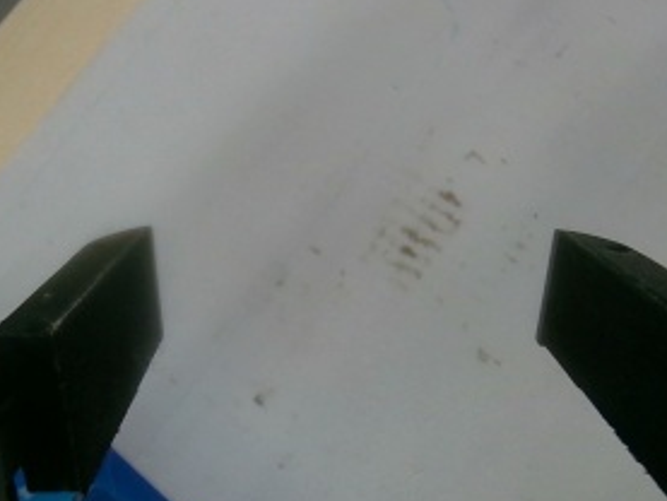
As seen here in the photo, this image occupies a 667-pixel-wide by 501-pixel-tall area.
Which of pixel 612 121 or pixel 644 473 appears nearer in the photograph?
pixel 644 473

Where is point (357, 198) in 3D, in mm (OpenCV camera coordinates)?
(15, -34, 348)

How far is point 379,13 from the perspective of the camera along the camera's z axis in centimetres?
36.5

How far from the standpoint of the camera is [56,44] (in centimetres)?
37.9

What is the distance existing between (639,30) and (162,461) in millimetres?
426

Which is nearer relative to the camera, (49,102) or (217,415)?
(217,415)

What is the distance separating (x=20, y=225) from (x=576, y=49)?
401mm

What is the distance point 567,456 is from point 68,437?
32.9 centimetres

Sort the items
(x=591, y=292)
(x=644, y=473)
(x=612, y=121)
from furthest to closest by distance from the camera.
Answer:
1. (x=612, y=121)
2. (x=644, y=473)
3. (x=591, y=292)

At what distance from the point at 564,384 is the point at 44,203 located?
0.363m

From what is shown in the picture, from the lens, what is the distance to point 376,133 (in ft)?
1.161

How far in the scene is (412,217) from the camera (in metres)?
0.346

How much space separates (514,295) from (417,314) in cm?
6.2

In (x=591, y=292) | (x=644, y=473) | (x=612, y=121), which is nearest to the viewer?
(x=591, y=292)

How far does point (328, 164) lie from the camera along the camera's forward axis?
351 mm

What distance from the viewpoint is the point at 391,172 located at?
1.149ft

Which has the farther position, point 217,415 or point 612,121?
point 612,121

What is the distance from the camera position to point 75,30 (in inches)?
14.99

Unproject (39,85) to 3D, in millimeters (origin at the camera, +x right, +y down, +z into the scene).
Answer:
(-222, -124, 374)

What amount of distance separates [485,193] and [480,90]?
0.072 m

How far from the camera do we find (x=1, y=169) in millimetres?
352

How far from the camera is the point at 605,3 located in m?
0.365

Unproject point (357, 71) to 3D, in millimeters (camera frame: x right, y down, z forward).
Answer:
(16, -124, 359)
